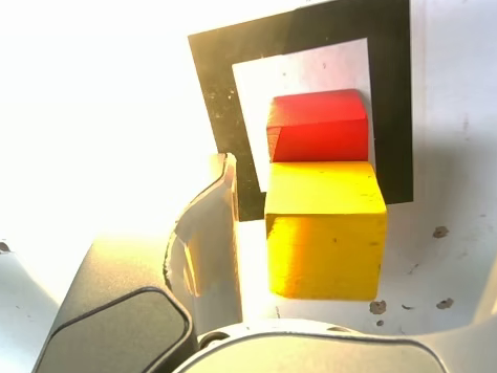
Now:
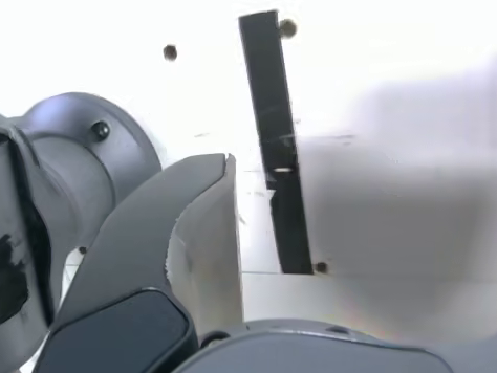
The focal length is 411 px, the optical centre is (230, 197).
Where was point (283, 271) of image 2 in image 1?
out of view
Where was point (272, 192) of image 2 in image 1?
out of view
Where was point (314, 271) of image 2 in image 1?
out of view
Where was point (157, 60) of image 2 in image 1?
out of view
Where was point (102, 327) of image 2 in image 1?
on the gripper
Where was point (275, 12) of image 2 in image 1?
out of view
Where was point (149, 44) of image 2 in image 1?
out of view
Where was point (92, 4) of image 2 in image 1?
out of view
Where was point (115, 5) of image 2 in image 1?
out of view
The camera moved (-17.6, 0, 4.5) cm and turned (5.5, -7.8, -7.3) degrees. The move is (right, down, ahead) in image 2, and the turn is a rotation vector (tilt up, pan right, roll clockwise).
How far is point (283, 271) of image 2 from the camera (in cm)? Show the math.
In image 1: out of view, so can't triangulate
Estimated depth ≈ 25.7 cm
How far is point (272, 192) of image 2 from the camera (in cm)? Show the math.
In image 1: out of view, so can't triangulate
Estimated depth ≈ 23.7 cm
